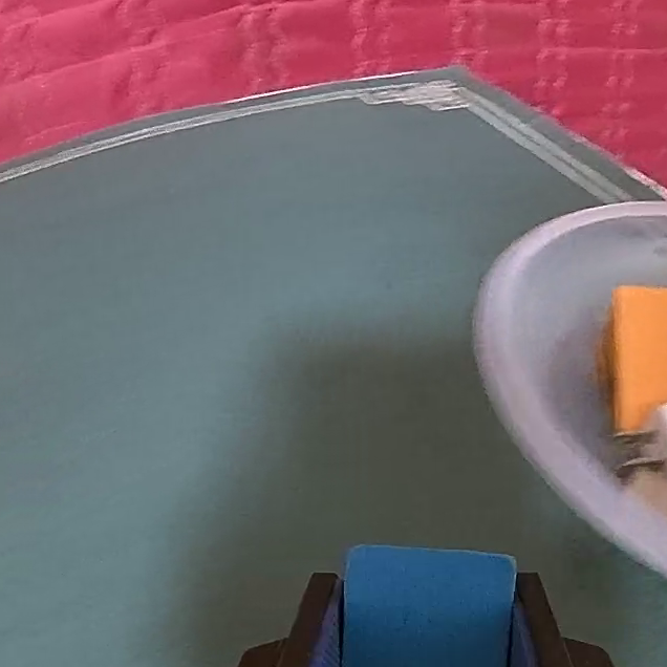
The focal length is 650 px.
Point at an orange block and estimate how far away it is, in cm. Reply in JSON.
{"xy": [645, 364], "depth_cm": 22.6}
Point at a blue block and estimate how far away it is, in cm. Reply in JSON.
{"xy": [424, 658], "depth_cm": 10.9}
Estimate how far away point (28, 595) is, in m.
0.174
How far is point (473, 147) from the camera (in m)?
0.408
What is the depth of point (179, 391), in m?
0.239
